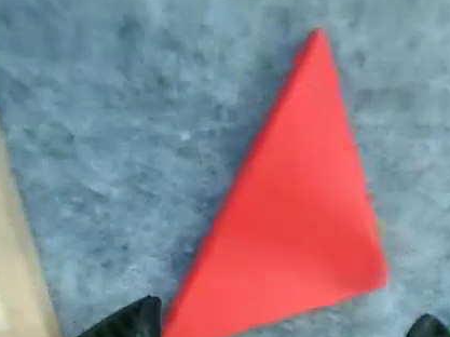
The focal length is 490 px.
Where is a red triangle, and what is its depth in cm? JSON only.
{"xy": [290, 246], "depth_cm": 12.5}
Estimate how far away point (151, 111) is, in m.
0.120
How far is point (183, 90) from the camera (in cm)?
11.8
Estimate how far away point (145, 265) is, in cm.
13.4
